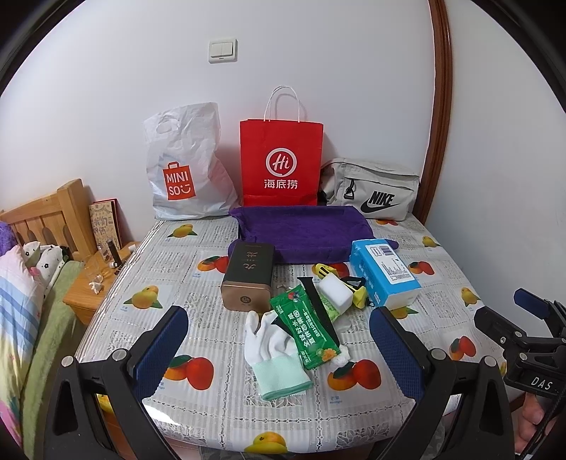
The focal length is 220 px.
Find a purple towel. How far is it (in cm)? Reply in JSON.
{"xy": [303, 234], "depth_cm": 55.9}
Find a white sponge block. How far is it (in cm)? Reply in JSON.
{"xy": [331, 286], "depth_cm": 31.1}
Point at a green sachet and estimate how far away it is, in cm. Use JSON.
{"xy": [317, 349], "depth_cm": 28.4}
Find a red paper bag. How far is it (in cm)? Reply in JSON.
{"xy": [279, 152], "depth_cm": 55.7}
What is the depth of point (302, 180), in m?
0.606
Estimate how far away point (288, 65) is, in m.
0.502
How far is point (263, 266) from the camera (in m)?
0.365
